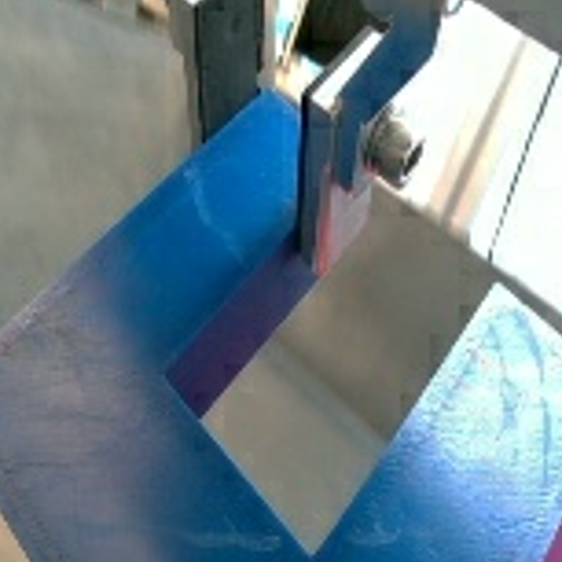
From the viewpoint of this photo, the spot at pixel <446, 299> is 49.5 centimetres away.
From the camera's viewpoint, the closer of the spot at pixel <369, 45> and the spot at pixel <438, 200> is the spot at pixel <369, 45>.
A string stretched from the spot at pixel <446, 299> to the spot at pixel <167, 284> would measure 36.5 centimetres.
